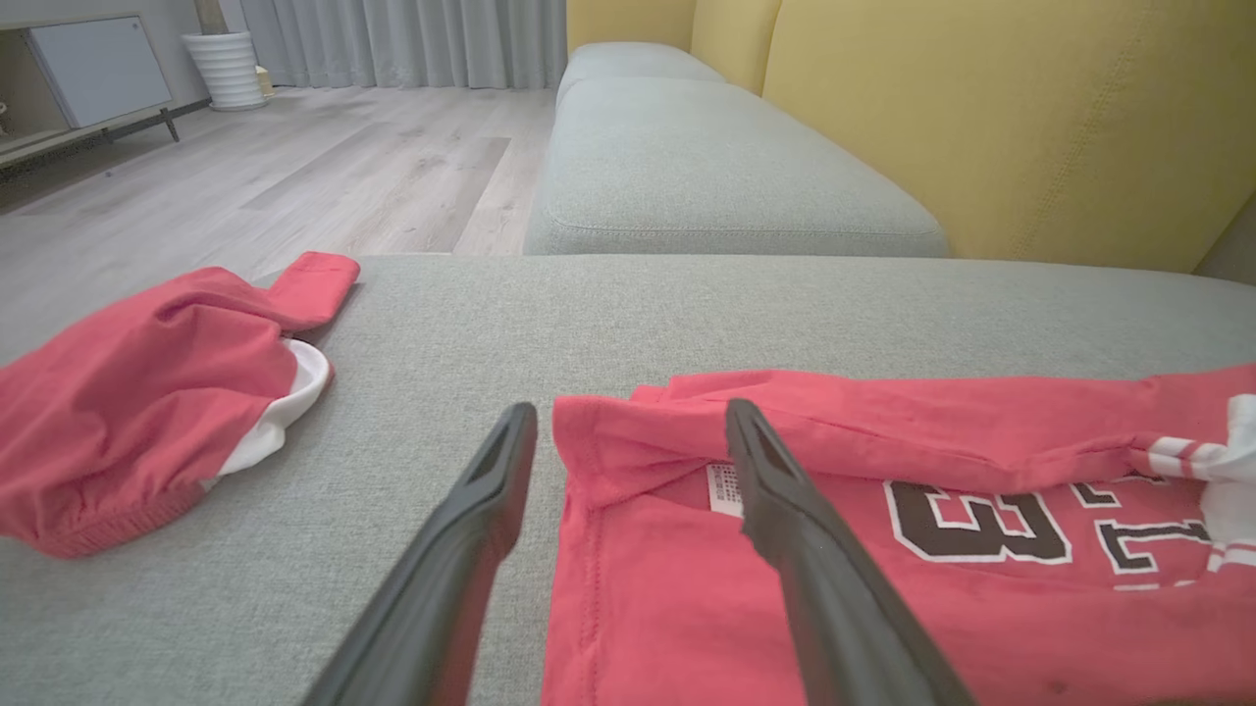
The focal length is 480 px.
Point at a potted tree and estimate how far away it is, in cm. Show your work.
Position in the image: (220, 47)
Endpoints: (197, 66), (251, 43)
Span in pixels = √((251 - 197)² + (66 - 43)²) = 59 px
Real span ≈ 30.8 cm
Distance = focal length × real span / span in pixels = 480 × 30.8 / 59 = 250.6 cm
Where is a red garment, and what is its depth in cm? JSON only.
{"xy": [141, 398], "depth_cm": 19.6}
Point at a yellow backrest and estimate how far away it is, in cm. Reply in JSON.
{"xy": [1053, 114], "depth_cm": 51.5}
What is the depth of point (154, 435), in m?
0.197
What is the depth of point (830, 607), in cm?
6.1
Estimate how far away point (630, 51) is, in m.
1.986
